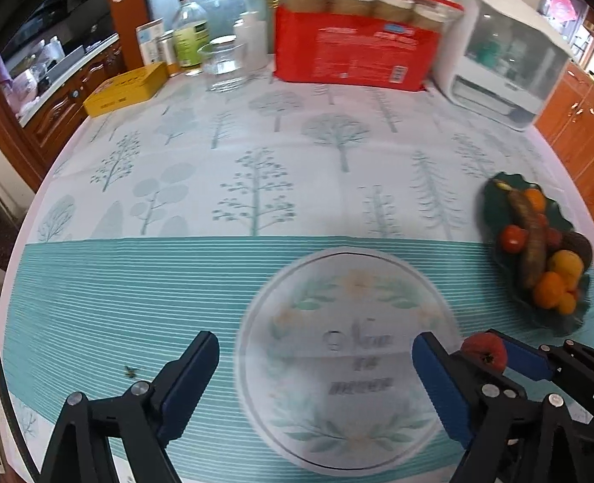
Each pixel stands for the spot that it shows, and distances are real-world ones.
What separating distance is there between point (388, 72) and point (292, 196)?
32.4cm

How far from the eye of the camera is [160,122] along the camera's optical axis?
353 millimetres

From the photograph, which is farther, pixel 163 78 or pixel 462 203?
pixel 163 78

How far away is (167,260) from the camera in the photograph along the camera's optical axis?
0.235 m

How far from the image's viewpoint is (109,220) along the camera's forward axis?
0.260 meters

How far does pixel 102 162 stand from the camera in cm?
31.5

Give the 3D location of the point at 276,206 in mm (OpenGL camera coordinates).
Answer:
(-21, 36, -266)

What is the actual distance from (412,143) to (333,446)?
0.373 m

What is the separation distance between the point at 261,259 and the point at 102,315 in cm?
17.9

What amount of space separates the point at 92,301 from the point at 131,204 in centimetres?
12.3

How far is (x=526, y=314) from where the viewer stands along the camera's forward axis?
20.5 cm

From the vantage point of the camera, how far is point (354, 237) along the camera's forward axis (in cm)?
24.9

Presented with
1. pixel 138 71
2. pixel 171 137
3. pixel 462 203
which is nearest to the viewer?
pixel 462 203

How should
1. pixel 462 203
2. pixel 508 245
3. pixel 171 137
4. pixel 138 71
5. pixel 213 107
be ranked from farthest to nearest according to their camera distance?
pixel 138 71, pixel 213 107, pixel 171 137, pixel 462 203, pixel 508 245

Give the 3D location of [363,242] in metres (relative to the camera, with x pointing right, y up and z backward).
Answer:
(0.064, 0.000, -0.246)

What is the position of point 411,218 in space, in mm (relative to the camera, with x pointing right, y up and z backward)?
(122, 26, -262)

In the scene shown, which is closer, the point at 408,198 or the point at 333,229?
the point at 333,229

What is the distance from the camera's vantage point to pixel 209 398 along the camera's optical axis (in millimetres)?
175

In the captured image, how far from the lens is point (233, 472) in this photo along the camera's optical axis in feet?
0.469

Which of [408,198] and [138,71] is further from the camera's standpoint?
[138,71]

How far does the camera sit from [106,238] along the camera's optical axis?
24.8 centimetres

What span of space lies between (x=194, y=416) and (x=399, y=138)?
405mm

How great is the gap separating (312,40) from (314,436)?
1.611 ft
